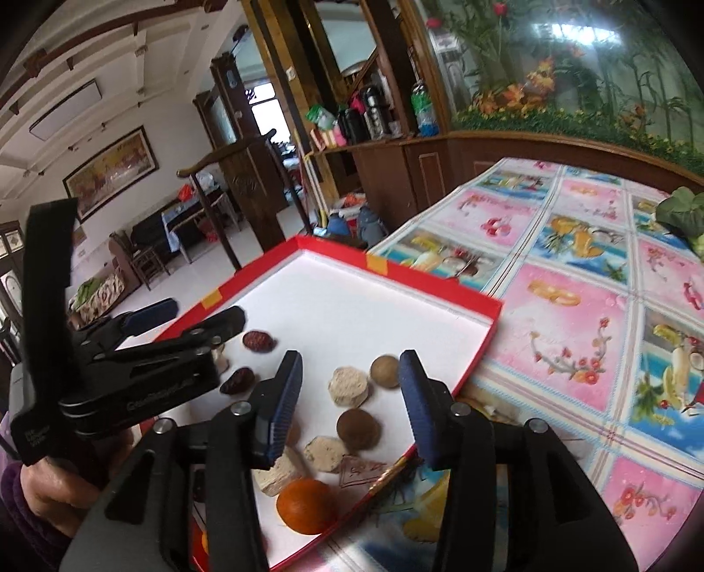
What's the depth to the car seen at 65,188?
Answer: I don't see the car anywhere in the frame.
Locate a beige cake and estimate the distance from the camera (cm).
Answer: 349,387, 15.9 centimeters
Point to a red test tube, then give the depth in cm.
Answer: I can't find the red test tube in this picture.
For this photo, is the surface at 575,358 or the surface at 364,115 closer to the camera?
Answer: The surface at 575,358.
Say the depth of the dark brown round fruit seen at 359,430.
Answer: 13.8 centimeters.
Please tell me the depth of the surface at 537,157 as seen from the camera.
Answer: 85.5 centimeters.
